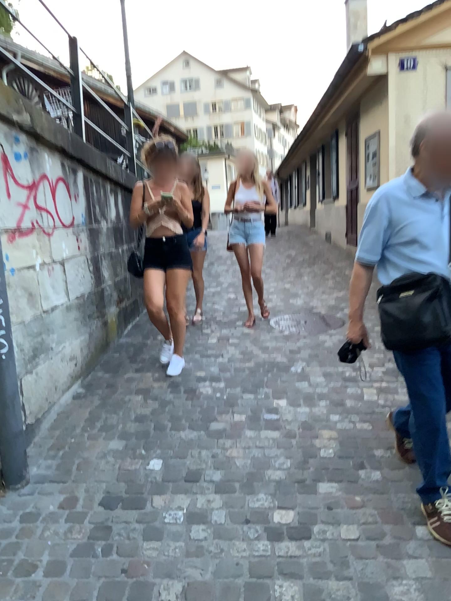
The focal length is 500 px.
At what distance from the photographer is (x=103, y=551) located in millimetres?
1878

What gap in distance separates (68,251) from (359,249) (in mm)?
2096

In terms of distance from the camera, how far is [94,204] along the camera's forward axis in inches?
161

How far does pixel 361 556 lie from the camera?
5.99ft

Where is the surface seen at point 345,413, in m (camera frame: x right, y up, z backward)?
(0.72, -0.71, -2.99)

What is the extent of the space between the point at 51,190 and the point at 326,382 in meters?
2.21

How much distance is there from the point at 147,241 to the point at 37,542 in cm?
211

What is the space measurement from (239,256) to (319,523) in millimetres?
3163

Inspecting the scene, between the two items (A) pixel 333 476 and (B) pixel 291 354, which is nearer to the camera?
(A) pixel 333 476

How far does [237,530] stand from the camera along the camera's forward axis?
198 centimetres

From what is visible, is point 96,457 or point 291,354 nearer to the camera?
point 96,457

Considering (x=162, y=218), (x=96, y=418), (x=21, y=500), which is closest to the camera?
(x=21, y=500)

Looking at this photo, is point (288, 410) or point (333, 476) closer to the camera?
point (333, 476)

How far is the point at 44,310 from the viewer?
2.92 metres

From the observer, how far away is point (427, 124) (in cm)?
191

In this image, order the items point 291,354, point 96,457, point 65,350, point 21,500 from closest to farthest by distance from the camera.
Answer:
point 21,500, point 96,457, point 65,350, point 291,354

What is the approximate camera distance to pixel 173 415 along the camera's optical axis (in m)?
3.03

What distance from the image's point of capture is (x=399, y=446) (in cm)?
238

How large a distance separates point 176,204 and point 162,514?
2183 mm

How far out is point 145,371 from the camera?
3.80m

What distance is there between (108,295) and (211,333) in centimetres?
102

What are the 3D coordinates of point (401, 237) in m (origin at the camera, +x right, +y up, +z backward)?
(0.69, 0.22, -1.96)

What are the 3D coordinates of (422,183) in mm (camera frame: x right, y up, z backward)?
(768, 429, -1938)
